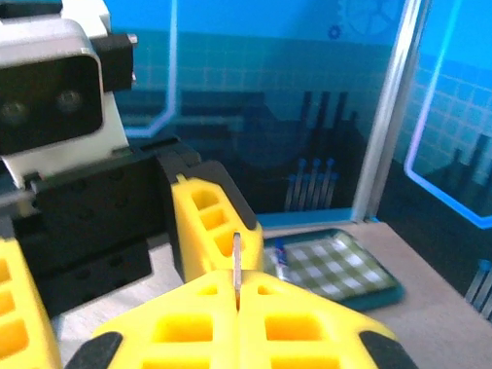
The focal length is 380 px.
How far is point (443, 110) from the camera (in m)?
0.755
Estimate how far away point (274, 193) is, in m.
0.908
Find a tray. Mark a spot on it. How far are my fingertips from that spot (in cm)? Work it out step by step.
Where the fingertips would meet: at (239, 290), depth ≈ 9.3 cm
Tray: at (334, 268), depth ≈ 73.8 cm
Ahead = object depth - fingertip depth = 73.8 - 9.3 = 64.5 cm
Right of the fingertips ≈ 19.5 cm
Down from the fingertips ≈ 19.7 cm
Straight-line distance = √(ahead² + right² + down²) = √(64.5² + 19.5² + 19.7²) = 70.2 cm
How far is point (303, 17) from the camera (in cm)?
75.1
